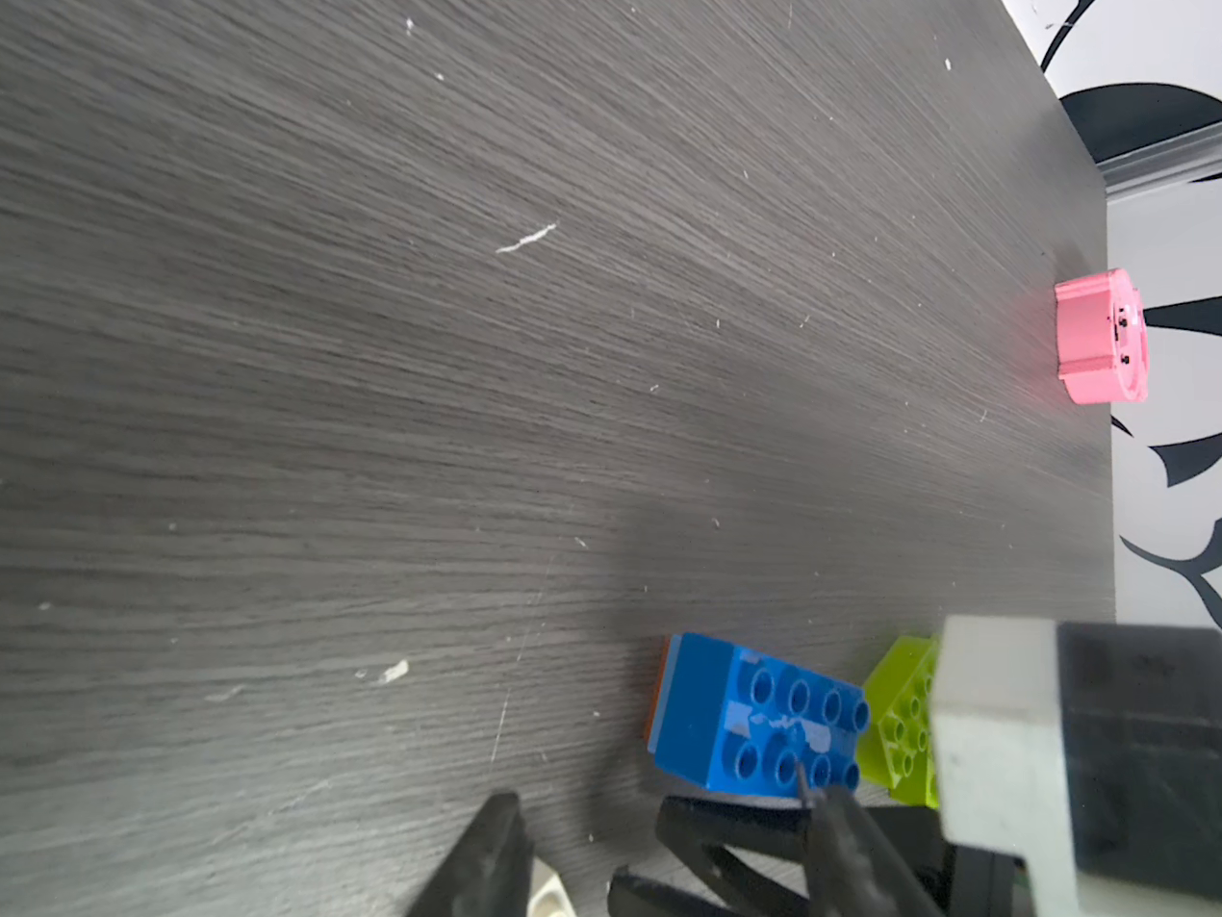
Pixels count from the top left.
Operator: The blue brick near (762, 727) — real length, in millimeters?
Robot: Probably 65mm.
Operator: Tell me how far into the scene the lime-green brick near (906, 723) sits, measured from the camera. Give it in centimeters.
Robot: Around 28.8cm.
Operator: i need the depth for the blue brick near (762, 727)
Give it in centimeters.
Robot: Approximately 17.4cm.
